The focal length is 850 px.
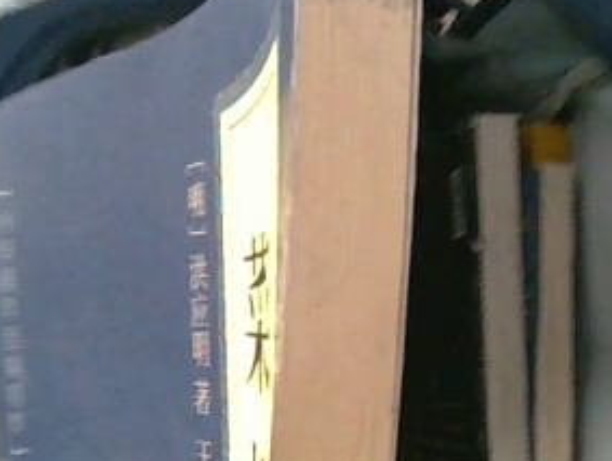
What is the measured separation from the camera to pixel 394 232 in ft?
0.212

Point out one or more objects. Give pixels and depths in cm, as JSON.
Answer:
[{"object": "book", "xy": [338, 249], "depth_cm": 6.4}]

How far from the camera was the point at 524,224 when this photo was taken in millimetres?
292

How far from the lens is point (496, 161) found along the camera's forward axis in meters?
0.293

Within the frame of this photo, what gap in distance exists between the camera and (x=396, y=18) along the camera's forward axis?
0.066 meters

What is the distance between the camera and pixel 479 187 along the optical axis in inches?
11.49

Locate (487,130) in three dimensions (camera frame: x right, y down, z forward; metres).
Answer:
(0.061, -0.033, 0.293)

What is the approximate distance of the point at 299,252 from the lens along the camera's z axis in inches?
2.51

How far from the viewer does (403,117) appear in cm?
6.5

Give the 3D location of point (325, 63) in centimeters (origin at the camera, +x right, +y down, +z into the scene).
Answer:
(0.1, -1.2, 6.5)

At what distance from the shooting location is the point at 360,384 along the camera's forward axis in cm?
6.4

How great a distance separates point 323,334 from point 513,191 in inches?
9.44
